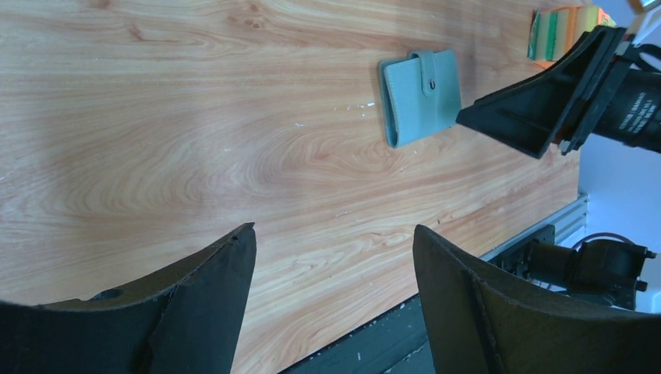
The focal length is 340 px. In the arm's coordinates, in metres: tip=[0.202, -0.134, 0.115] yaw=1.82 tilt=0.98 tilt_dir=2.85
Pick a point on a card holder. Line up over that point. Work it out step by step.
Card holder: pixel (418, 79)
Spot straight below the gripper: (237, 201)
Offset right in the picture ≈ 0.167 m
Offset up in the picture ≈ 0.106 m
Picture right, in the arm's axes = (cos(yaw), sin(yaw)) = (cos(1.82), sin(1.82)) = (-0.247, 0.969)
Picture up, in the arm's axes = (-sin(yaw), cos(yaw)) = (-0.969, -0.247)
Move = offset right × picture right + offset up × picture up = 0.167 × (-0.247, 0.969) + 0.106 × (-0.969, -0.247) = (-0.144, 0.136) m
New position = tip + move = (0.202, -0.134) + (-0.144, 0.136) = (0.058, 0.002) m
Distance to move = √((-0.144)² + 0.136²) = 0.198 m
Lined up before the move (within 0.02 m)? 0.198 ≥ 0.02, so no
